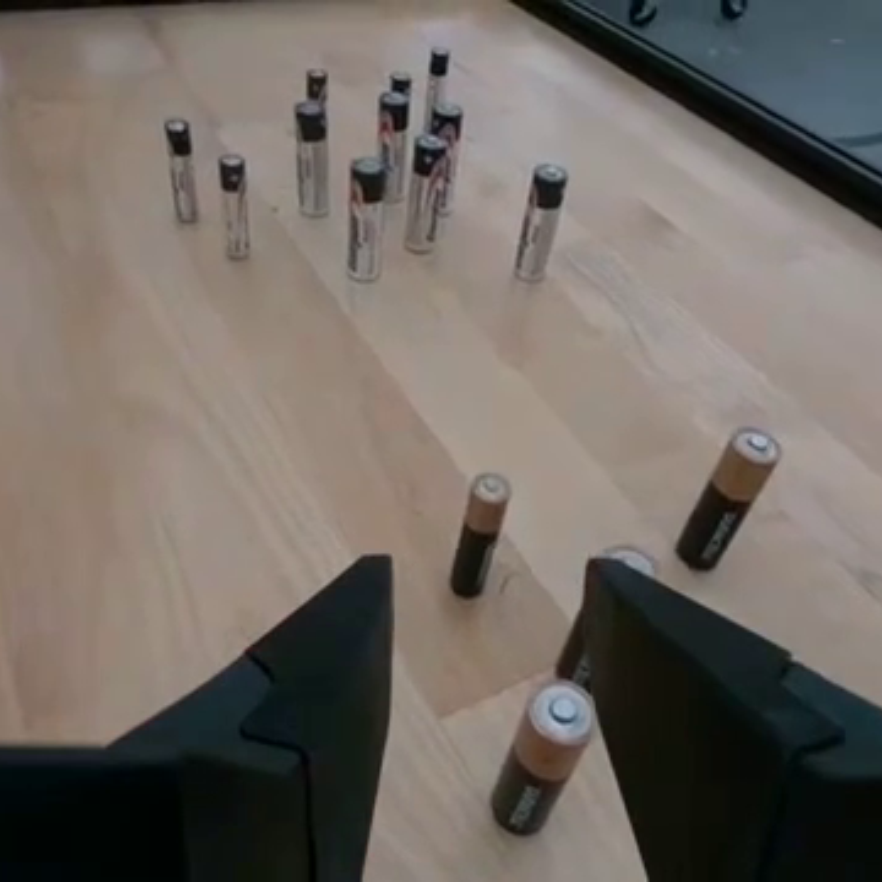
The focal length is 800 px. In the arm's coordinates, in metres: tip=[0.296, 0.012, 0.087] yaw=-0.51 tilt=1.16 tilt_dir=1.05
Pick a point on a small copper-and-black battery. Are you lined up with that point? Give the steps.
Small copper-and-black battery: at (552, 738)
Where the gripper would land if lowered straight down: (454, 844)
Gap right in the image ~ 0.016 m
Gap up in the image ~ 0.003 m
Image right, in the arm's axes = (cos(yaw), sin(yaw)) = (cos(-0.51), sin(-0.51)) = (0.873, -0.488)
Image up, in the arm's axes = (-sin(yaw), cos(yaw)) = (0.488, 0.873)
Move = gap right * image right + gap up * image up = 0.016 * (0.873, -0.488) + 0.003 * (0.488, 0.873) = (0.015, -0.005) m
Target = tip + move = (0.296, 0.012) + (0.015, -0.005) = (0.311, 0.007) m
Distance to move = sqrt(0.015**2 + (-0.005)**2) = 0.016 m
Lined up (within 0.02 m)? 0.016 < 0.02, so yes
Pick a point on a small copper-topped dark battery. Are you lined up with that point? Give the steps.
Small copper-topped dark battery: at (748, 456)
Where the gripper would land if lowered straight down: (454, 844)
Gap right in the image ~ 0.075 m
Gap up in the image ~ 0.082 m
Image right, in the arm's axes = (cos(yaw), sin(yaw)) = (cos(-0.51), sin(-0.51)) = (0.873, -0.488)
Image up, in the arm's axes = (-sin(yaw), cos(yaw)) = (0.488, 0.873)
Move = gap right * image right + gap up * image up = 0.075 * (0.873, -0.488) + 0.082 * (0.488, 0.873) = (0.105, 0.035) m
Target = tip + move = (0.296, 0.012) + (0.105, 0.035) = (0.401, 0.047) m
Distance to move = sqrt(0.105**2 + 0.035**2) = 0.111 m
Lined up (within 0.02 m)? 0.111 >= 0.02, so no
